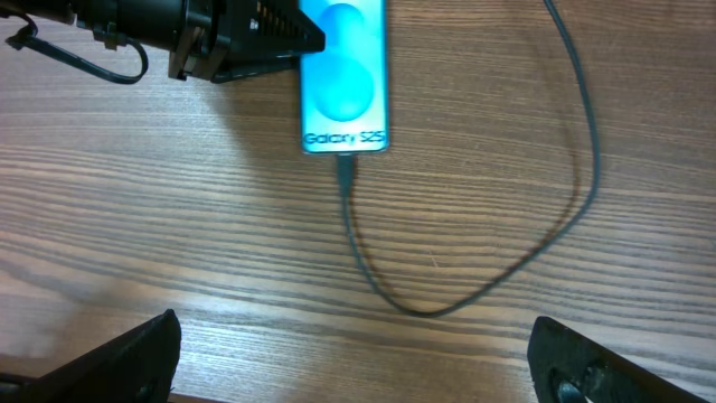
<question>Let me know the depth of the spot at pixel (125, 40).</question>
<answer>0.223 meters</answer>
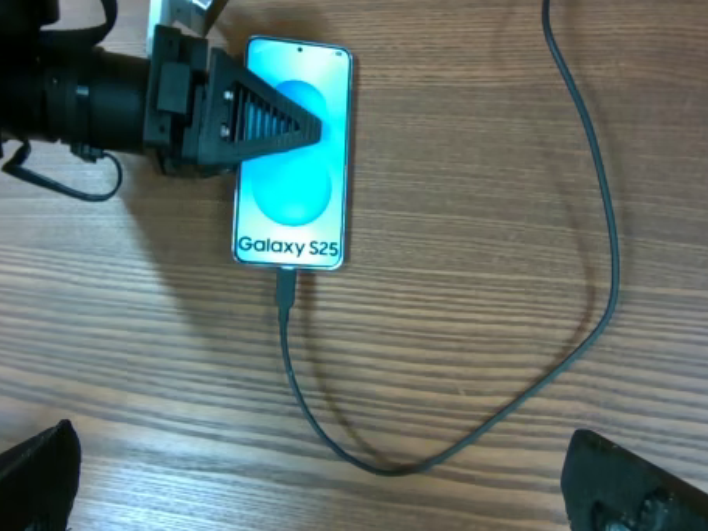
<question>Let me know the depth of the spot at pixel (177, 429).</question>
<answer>0.340 meters</answer>
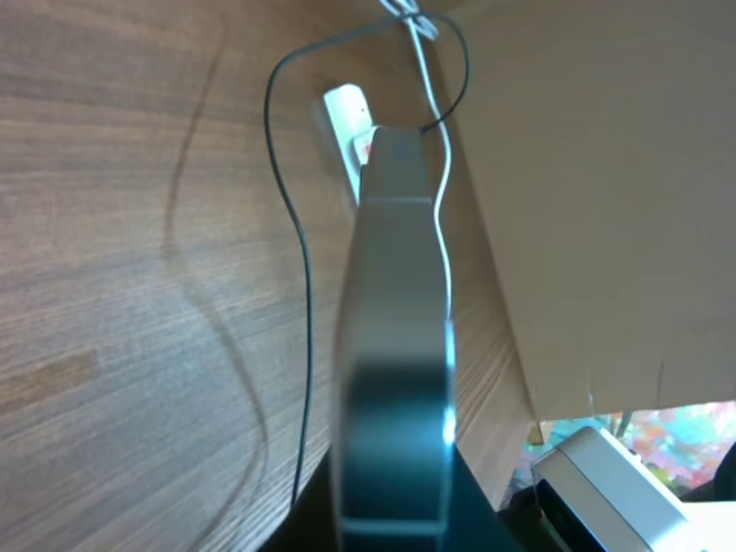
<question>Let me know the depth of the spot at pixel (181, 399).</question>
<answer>0.319 meters</answer>
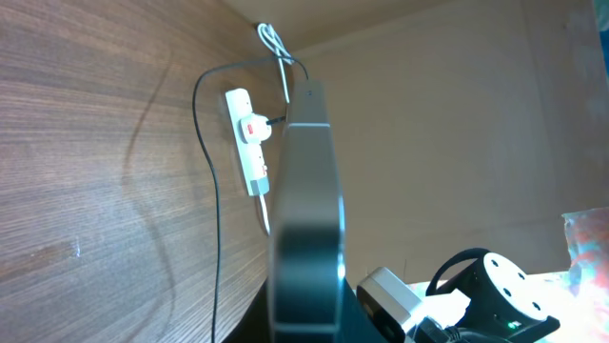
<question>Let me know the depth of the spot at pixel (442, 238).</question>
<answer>0.885 meters</answer>
